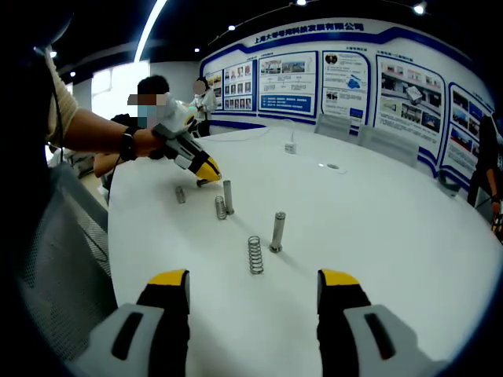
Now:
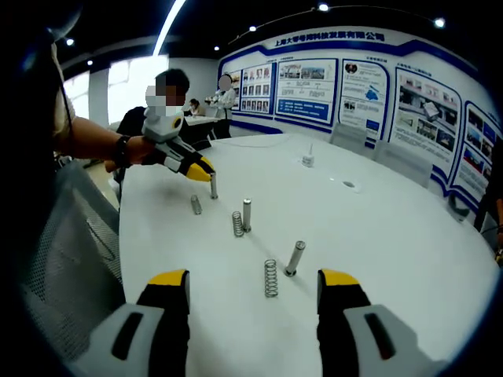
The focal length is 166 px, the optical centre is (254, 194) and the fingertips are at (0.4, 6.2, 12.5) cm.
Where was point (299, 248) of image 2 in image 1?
[280, 218]
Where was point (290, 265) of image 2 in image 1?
[274, 241]
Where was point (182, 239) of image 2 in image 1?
[168, 226]
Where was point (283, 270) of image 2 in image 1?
[268, 247]
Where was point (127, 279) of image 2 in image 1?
[116, 272]
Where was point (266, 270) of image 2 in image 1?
[250, 247]
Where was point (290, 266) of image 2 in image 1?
[274, 242]
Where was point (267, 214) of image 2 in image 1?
[250, 197]
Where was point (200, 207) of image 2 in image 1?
[184, 196]
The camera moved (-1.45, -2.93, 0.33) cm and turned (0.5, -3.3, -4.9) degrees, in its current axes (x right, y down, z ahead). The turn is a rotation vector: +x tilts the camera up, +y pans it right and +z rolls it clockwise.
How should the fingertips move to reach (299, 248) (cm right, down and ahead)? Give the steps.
Same point in image 1: (280, 218)
Lens distortion: too large to triangulate
Estimated depth ≈ 17.4 cm
Right of the camera ≈ 5.1 cm
Down from the camera ≈ 6.1 cm
Offset = (right, down, depth) - fingertips = (5.1, 6.1, 17.4) - (0.4, 6.2, 12.5) = (4.7, -0.1, 4.9) cm
Would closing now pinch that exact spot? no
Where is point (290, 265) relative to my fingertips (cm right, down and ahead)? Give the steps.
Same point in image 1: (274, 241)
Lens distortion: too large to triangulate
Estimated depth ≈ 19.4 cm
Right of the camera ≈ 4.6 cm
Down from the camera ≈ 9.1 cm
Offset = (right, down, depth) - fingertips = (4.6, 9.1, 19.4) - (0.4, 6.2, 12.5) = (4.2, 2.9, 6.9) cm
Would closing now pinch that exact spot? no
